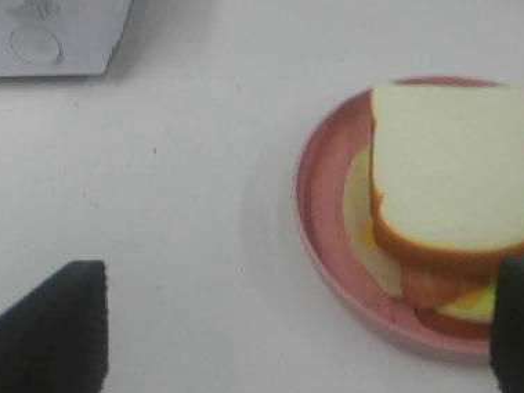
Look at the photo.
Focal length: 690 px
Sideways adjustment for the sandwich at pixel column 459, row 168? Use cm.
10 centimetres right

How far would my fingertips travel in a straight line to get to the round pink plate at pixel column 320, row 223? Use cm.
approximately 32 centimetres

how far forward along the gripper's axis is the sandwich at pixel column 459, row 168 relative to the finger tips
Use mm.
approximately 268 millimetres

